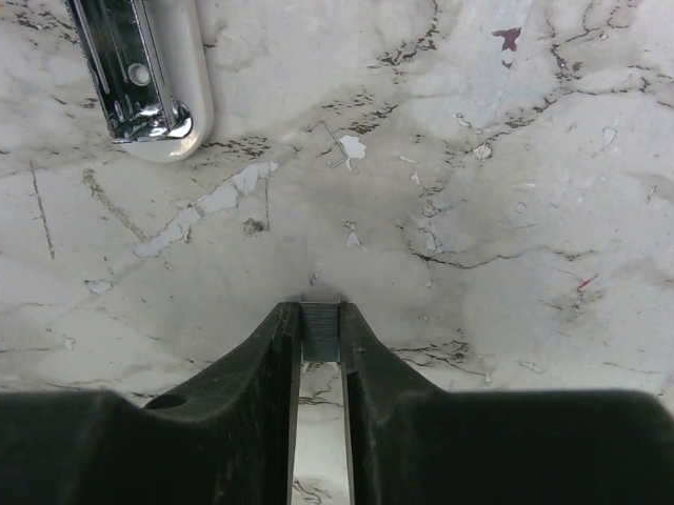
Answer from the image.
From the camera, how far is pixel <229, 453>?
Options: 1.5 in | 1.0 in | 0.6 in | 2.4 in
2.4 in
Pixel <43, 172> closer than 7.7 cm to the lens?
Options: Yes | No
No
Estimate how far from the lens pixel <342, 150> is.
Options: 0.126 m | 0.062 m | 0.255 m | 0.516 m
0.126 m
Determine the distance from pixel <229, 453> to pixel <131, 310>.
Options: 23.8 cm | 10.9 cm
10.9 cm
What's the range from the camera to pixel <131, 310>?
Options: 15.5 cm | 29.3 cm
15.5 cm
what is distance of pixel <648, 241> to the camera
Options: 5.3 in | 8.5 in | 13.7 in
5.3 in
